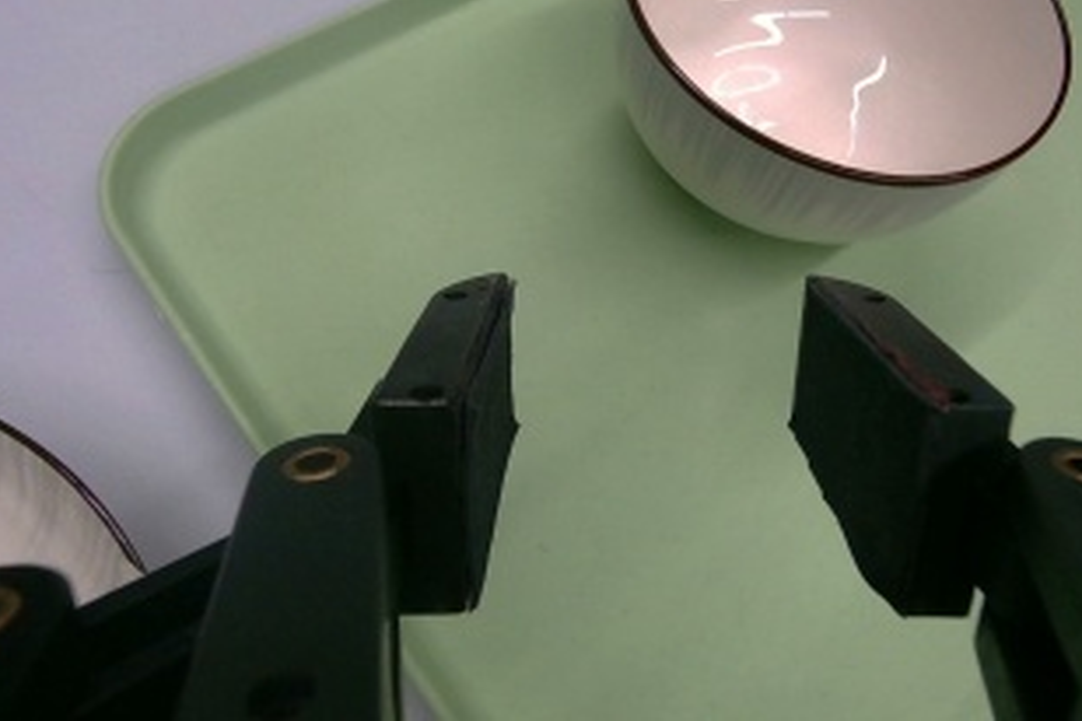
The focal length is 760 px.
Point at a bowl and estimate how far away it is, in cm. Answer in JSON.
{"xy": [845, 36], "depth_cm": 23.2}
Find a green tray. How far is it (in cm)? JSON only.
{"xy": [407, 155], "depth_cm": 22.5}
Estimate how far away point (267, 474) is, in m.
0.070
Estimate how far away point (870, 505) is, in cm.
8.4
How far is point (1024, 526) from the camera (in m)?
0.067
